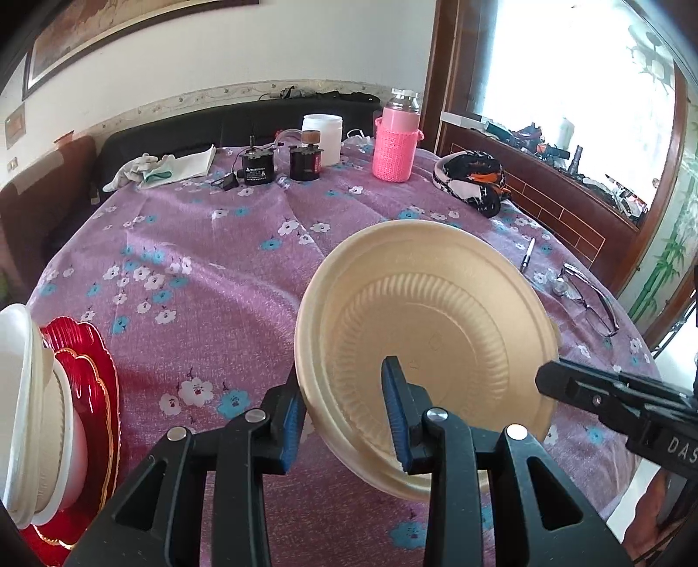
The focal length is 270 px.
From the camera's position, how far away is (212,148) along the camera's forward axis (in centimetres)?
56.2

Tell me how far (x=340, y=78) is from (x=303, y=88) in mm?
258

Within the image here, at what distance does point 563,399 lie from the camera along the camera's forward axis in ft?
0.309

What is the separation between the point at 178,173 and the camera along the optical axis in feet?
1.569

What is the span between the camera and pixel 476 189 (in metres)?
0.423

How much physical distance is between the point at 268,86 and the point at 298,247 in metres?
1.630

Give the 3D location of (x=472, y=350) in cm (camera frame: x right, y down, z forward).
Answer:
(8.2, 3.7, 16.0)

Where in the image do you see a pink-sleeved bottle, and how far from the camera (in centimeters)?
(395, 140), 42.9 centimeters

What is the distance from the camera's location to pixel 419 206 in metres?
0.414

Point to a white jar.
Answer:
[323, 138]

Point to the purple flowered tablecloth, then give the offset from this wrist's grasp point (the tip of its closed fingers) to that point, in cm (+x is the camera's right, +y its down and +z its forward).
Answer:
[209, 279], offset (-13.5, -4.8, 10.8)

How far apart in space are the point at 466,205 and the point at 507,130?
1011 millimetres

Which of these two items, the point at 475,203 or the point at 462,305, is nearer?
the point at 462,305

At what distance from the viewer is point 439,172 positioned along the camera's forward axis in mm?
478

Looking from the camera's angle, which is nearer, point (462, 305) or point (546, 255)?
point (462, 305)

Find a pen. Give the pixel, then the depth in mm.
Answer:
(527,257), 332 mm

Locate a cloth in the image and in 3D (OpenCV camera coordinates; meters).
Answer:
[165,168], at (-0.423, -0.291, 0.469)

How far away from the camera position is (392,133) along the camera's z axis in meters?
0.421

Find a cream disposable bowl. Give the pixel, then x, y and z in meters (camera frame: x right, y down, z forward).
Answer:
(436, 332), at (0.057, 0.025, 0.164)

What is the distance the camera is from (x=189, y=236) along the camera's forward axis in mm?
295

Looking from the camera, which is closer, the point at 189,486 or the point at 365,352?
the point at 189,486

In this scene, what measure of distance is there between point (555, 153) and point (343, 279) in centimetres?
124.7

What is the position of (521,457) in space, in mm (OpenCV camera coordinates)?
(48, 46, 52)
